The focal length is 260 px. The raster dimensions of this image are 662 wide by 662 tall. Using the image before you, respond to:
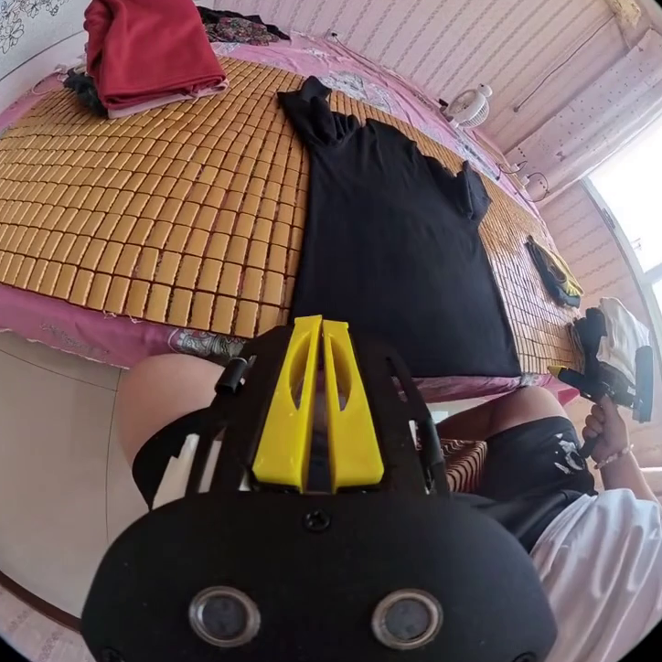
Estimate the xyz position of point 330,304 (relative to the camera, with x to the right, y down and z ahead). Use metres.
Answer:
(0.000, -0.031, 0.293)

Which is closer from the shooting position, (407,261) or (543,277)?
(407,261)

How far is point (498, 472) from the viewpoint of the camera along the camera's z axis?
321mm

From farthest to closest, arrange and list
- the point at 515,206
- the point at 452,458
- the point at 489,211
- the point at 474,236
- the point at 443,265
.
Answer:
the point at 515,206 > the point at 489,211 > the point at 474,236 > the point at 443,265 > the point at 452,458

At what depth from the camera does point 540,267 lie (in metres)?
0.697

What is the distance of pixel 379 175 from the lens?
441 millimetres

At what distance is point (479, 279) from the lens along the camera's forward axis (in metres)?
0.463

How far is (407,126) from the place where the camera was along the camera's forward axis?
66.0cm

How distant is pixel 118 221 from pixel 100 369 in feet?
1.817

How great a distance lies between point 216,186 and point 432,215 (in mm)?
407

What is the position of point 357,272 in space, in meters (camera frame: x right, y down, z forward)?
(0.035, -0.076, 0.328)

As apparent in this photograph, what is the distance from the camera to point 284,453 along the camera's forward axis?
66 millimetres

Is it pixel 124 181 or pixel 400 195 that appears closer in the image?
pixel 124 181

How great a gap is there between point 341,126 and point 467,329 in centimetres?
46.4

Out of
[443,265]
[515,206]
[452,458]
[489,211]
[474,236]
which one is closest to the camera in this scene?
[452,458]

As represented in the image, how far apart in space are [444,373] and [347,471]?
320 mm

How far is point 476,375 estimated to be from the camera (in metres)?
0.372

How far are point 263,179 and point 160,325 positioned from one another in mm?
244

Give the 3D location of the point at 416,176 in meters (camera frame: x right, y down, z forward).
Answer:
(0.203, -0.361, 0.517)

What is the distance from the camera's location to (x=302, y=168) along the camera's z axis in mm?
358

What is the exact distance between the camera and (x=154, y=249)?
228mm
